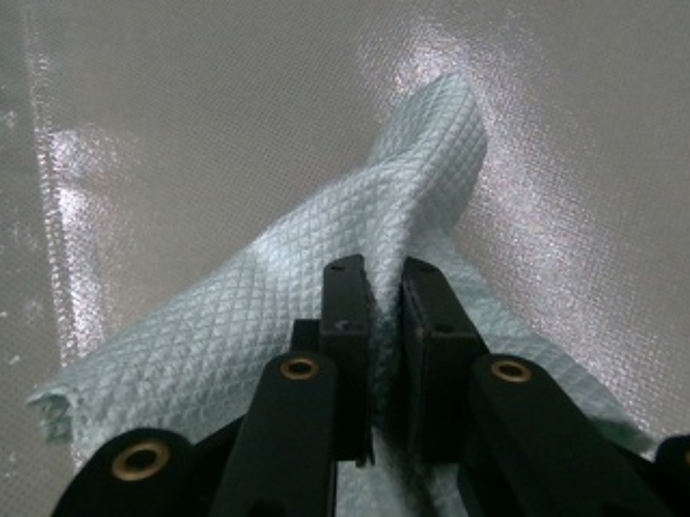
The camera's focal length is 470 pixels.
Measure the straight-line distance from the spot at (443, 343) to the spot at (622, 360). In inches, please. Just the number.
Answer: 10.1
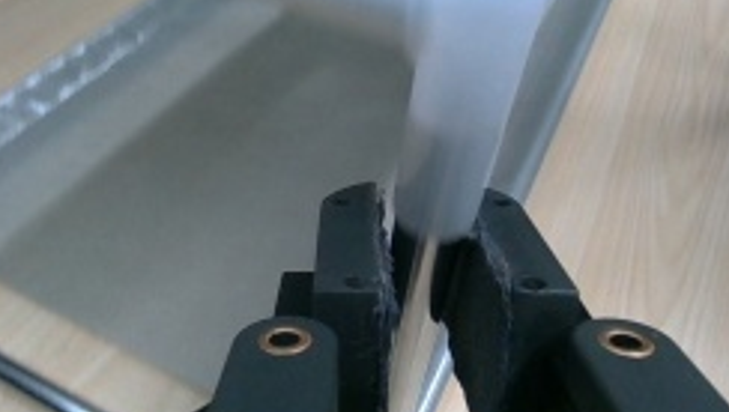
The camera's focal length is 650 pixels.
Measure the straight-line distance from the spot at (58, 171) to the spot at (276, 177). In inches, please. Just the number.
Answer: 4.2
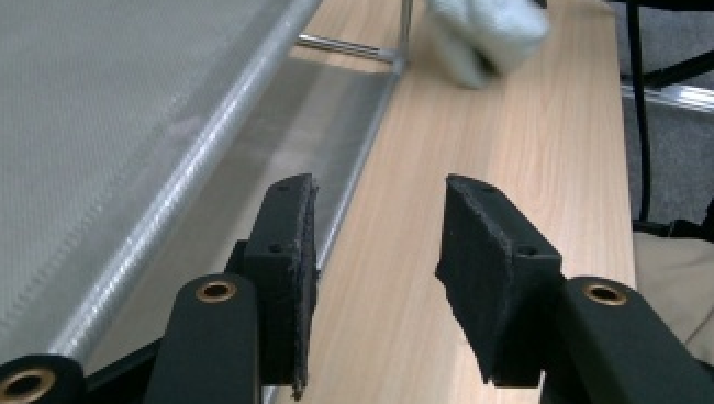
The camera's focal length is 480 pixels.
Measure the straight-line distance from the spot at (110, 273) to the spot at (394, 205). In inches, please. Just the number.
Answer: 10.6
